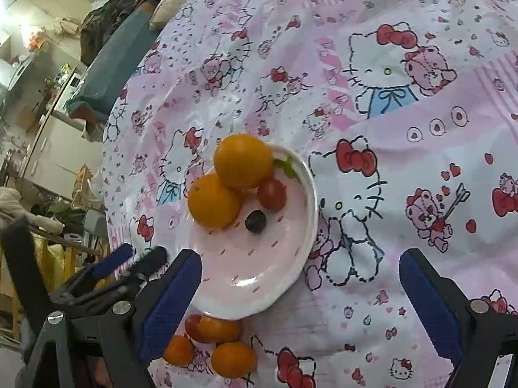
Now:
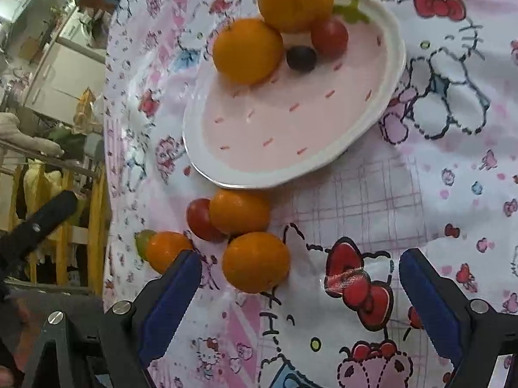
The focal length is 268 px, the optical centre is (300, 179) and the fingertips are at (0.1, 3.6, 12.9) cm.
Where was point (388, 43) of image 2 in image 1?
[309, 207]
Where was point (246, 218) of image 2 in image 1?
[224, 335]
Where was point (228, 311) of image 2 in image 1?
out of view
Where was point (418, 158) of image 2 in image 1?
[328, 300]
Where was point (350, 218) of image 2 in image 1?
[288, 335]
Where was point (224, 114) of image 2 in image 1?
[204, 249]
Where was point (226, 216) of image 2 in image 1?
[211, 333]
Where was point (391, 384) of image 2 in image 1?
out of view
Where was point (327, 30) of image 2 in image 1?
[268, 191]
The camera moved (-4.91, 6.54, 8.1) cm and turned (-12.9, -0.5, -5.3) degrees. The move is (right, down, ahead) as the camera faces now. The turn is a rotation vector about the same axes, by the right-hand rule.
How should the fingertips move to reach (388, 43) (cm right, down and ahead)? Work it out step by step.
Same point in image 1: (309, 207)
Lens distortion: too large to triangulate
Depth ≈ 15.7 cm
Right of the camera ≈ 6.0 cm
Down from the camera ≈ -9.2 cm
From the fingertips = (right, down, depth) - fingertips = (6.0, -9.2, 15.7) - (0.1, 3.6, 12.9) = (5.9, -12.8, 2.8) cm
Would closing now pinch that exact spot? no
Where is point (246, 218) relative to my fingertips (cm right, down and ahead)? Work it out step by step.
Same point in image 1: (224, 335)
Lens distortion: too large to triangulate
Depth ≈ 17.0 cm
Right of the camera = (x - centre x) * depth / focal length = (246 - 300) * 17.0 / 268 = -3.4 cm
Down from the camera = (y - centre y) * depth / focal length = (218 - 179) * 17.0 / 268 = 2.5 cm
From the fingertips = (right, down, depth) - fingertips = (-3.4, 2.5, 17.0) - (0.1, 3.6, 12.9) = (-3.5, -1.1, 4.1) cm
Would closing now pinch that exact spot? no
